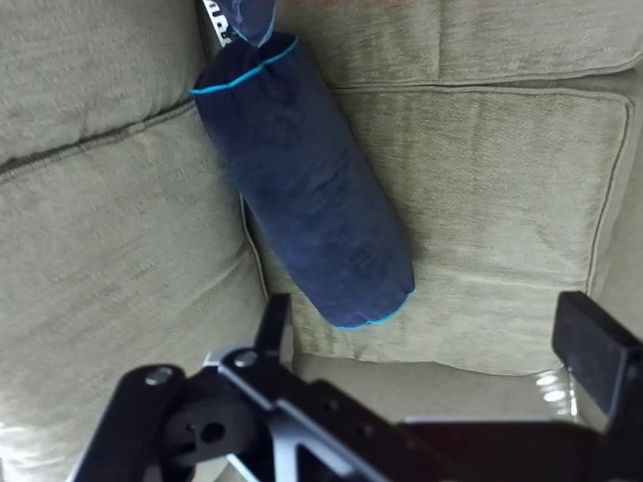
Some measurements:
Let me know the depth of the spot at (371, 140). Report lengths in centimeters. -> 71.3 centimeters
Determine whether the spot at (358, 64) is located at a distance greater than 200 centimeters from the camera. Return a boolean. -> false
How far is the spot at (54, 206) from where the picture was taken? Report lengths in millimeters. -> 555 millimeters
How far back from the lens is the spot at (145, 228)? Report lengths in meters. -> 0.629 meters
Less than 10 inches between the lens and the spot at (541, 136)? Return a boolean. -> false
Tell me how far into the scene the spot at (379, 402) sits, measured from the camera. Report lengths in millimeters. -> 916 millimeters
